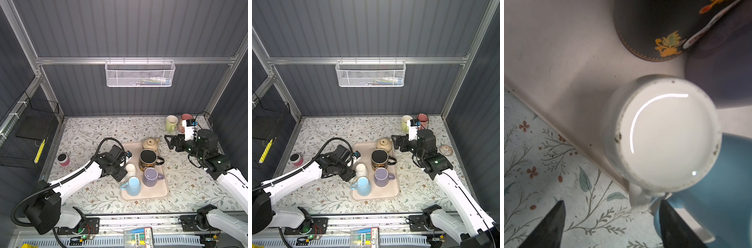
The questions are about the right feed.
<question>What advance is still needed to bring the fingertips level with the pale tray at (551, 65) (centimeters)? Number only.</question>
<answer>12.1</answer>
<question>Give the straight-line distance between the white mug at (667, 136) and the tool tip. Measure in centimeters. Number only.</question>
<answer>5.9</answer>
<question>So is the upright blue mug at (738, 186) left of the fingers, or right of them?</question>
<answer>right</answer>
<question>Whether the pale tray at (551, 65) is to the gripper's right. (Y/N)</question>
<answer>N</answer>
